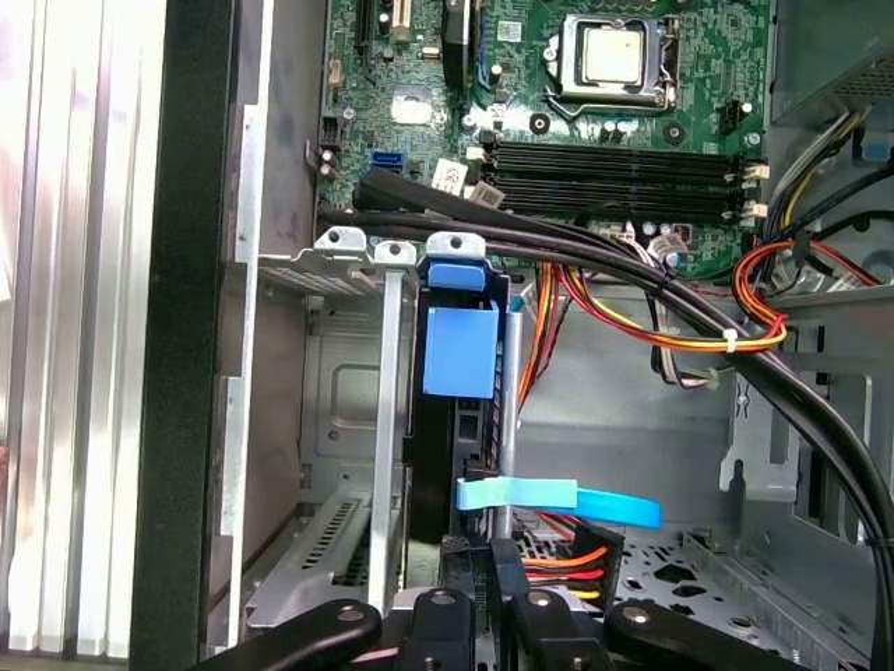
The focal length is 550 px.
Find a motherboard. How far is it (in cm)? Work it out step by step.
Pixel: (566, 105)
Edges: (321, 123), (762, 139)
Apparent size = √((762 - 321)² + (139 - 123)²) = 441 px
True size ≈ 24.2 cm
Depth = focal length · true size / apparent size = 550 · 24.2 / 441 = 30.2 cm
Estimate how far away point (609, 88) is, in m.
0.299
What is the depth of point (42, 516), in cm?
32.1
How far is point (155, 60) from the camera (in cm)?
31.9
